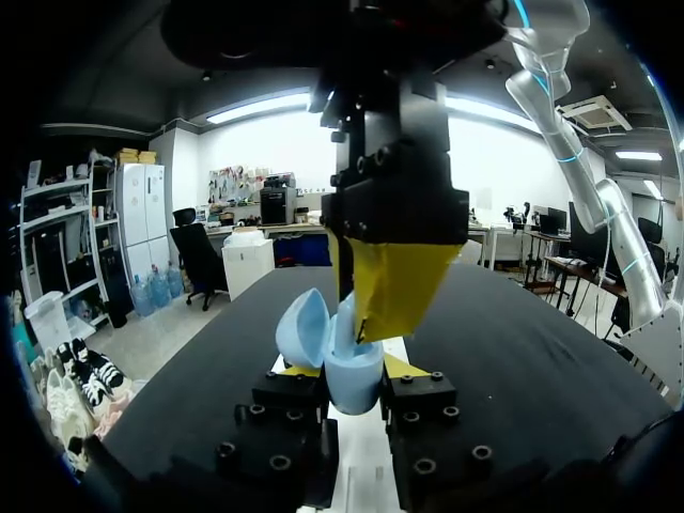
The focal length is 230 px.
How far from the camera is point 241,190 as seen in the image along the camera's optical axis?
2.911 m

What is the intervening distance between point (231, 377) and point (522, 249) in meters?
3.762

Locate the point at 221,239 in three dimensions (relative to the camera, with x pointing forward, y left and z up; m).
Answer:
(2.802, 1.951, 0.422)

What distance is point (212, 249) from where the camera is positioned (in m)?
1.930

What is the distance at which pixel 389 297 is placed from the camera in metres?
0.058

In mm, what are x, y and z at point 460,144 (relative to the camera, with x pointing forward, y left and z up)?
(2593, -1443, 1756)

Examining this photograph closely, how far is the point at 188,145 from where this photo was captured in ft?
8.177

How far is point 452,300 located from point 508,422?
0.298 m

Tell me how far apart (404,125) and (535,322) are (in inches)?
16.98

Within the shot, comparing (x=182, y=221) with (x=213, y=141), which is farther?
(x=213, y=141)

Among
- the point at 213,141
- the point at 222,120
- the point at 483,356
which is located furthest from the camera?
the point at 213,141

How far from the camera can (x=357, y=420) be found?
167 millimetres

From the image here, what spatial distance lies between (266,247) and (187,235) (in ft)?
2.768

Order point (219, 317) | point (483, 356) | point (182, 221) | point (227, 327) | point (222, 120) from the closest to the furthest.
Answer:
point (483, 356)
point (227, 327)
point (219, 317)
point (182, 221)
point (222, 120)

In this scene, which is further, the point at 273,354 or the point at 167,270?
the point at 167,270

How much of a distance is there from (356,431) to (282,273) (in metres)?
0.542

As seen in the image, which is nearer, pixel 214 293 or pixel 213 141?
pixel 214 293

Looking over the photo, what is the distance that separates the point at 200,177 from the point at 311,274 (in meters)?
3.685

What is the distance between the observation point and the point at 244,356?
0.858 ft

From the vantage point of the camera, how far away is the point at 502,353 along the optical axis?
24.9 centimetres

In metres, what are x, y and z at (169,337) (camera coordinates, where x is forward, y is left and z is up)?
(1.445, 1.709, -0.617)

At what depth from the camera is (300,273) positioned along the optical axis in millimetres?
630

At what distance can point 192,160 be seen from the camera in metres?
2.668
